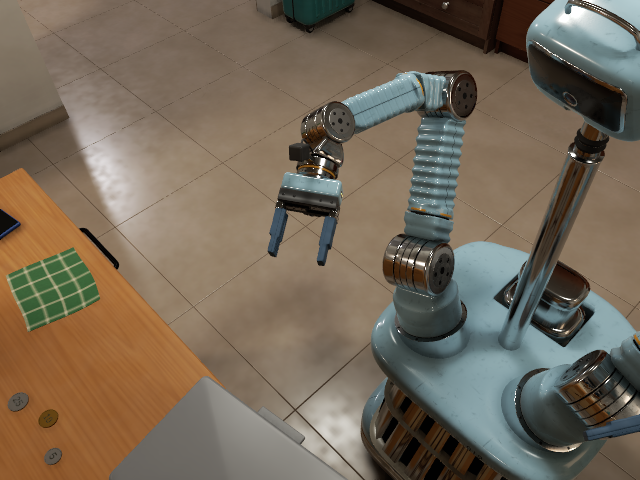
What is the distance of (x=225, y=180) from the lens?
2274 mm

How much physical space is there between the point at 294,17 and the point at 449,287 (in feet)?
7.19

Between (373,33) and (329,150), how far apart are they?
225.9 centimetres

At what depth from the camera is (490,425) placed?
1.14 m

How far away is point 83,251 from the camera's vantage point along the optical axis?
1019 millimetres

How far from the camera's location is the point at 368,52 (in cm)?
285.2

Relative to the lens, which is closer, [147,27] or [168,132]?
[168,132]

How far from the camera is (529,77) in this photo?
8.738 feet

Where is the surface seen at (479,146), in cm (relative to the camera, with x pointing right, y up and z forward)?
(65.4, 38.3, 235.6)

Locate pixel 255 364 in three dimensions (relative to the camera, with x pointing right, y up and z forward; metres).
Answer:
(-0.195, -0.376, 1.733)

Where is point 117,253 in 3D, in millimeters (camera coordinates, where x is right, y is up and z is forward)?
(-720, -48, 2043)

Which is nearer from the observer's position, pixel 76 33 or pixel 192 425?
pixel 192 425

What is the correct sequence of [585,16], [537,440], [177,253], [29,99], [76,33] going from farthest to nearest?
[76,33] > [29,99] > [177,253] > [537,440] > [585,16]

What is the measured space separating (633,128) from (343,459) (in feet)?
3.80

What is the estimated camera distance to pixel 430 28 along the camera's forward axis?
2982mm

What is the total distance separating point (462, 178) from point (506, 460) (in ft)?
4.36

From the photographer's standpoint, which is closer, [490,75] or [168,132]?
[168,132]

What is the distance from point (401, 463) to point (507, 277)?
19.97 inches

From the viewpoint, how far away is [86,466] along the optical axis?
2.519 ft

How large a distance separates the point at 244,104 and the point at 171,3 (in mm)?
1102

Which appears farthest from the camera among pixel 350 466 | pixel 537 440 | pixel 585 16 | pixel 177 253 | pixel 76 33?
pixel 76 33

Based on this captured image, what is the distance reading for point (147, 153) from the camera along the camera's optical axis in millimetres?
2400

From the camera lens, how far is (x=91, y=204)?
7.255 ft
